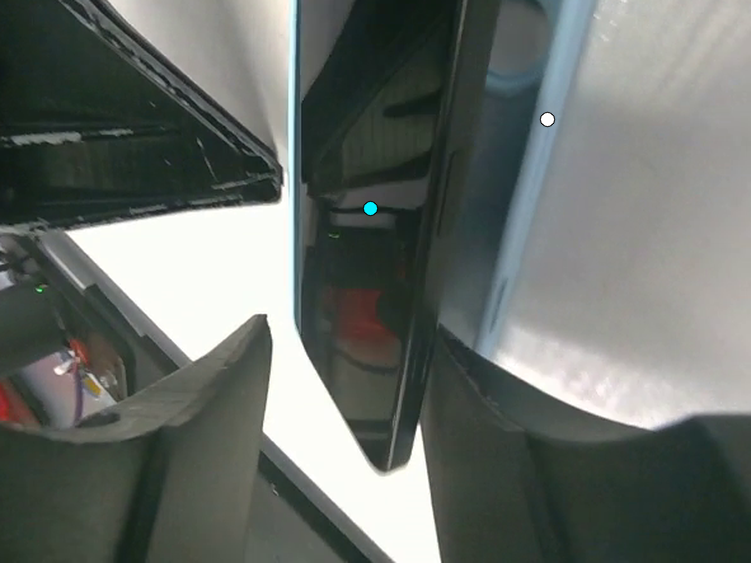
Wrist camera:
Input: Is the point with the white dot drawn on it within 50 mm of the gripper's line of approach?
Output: Nope
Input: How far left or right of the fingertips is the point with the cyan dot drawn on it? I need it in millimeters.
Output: 8 right
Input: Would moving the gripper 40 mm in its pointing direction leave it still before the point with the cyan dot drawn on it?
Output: Nope
